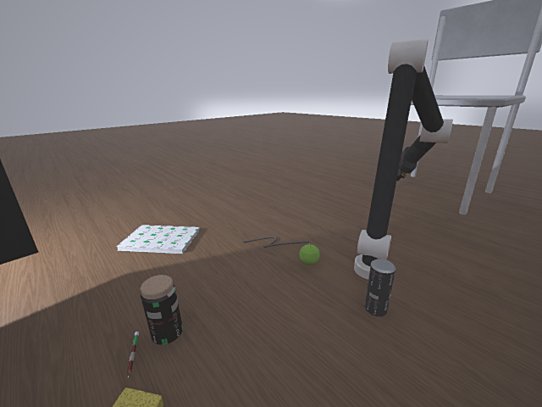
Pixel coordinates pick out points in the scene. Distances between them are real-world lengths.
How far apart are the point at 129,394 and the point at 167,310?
0.145m

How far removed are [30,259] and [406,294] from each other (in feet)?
3.850

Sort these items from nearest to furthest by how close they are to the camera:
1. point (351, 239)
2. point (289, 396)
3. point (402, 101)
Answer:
point (289, 396), point (402, 101), point (351, 239)

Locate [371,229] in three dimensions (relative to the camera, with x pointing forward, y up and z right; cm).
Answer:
(75.0, -7.1, 27.7)

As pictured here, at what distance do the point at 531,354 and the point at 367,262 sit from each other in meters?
0.367

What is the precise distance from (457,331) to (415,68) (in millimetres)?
619

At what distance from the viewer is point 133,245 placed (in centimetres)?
94.3

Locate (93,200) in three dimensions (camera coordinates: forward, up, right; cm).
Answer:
(138.5, 1.5, -90.6)

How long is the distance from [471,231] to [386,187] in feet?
1.835

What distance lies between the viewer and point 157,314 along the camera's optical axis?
55.0 centimetres

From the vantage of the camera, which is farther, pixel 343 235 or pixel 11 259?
pixel 343 235

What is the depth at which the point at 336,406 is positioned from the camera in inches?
18.47

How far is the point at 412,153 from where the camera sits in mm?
931

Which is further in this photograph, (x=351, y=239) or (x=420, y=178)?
(x=420, y=178)

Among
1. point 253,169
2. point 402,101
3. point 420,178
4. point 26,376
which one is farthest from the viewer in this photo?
point 253,169

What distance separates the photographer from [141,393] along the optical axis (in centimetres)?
46.4

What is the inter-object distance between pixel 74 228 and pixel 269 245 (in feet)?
2.668

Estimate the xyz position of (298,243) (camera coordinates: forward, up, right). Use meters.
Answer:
(0.963, -0.143, 0.098)

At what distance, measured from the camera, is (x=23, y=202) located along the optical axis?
138.2 centimetres

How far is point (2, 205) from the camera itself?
2.108 ft

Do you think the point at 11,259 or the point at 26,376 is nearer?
the point at 26,376

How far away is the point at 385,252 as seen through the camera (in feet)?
2.393

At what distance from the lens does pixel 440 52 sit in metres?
1.387
